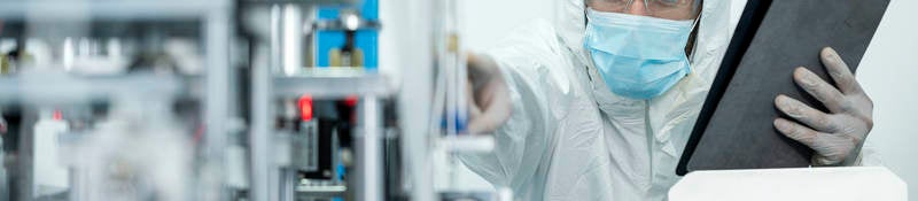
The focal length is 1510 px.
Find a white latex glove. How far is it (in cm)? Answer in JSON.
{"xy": [831, 125], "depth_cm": 198.0}
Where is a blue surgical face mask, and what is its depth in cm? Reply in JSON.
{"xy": [637, 52], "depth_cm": 210.1}
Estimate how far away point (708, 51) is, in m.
2.156
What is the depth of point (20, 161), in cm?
151.4
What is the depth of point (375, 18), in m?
1.509
